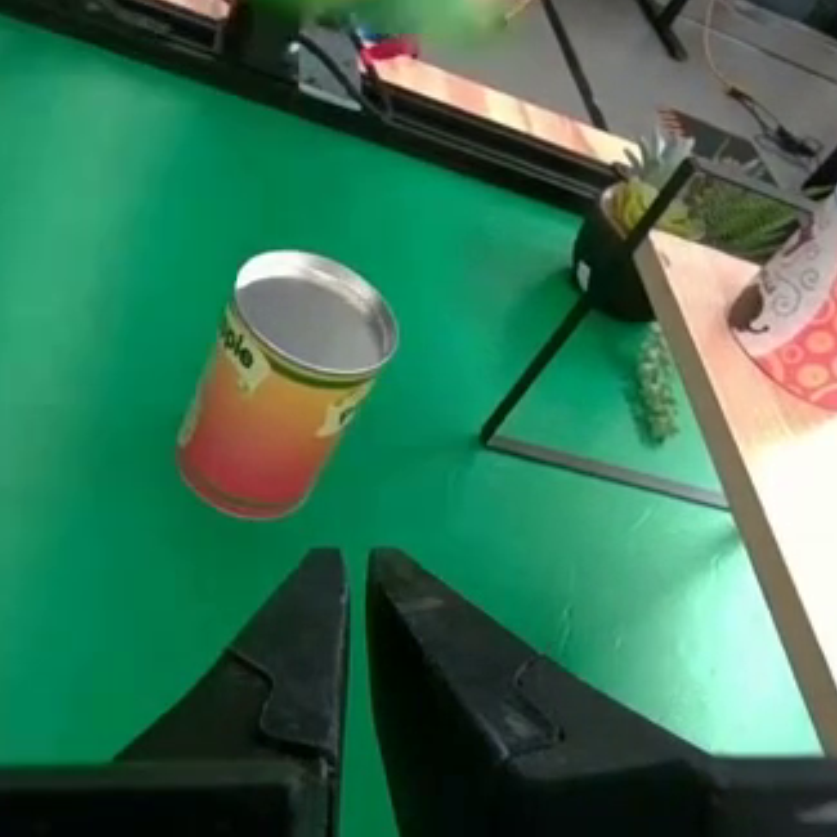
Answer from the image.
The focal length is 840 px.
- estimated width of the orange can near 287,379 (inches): 2.4
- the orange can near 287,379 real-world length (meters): 0.117
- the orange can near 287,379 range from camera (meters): 0.313
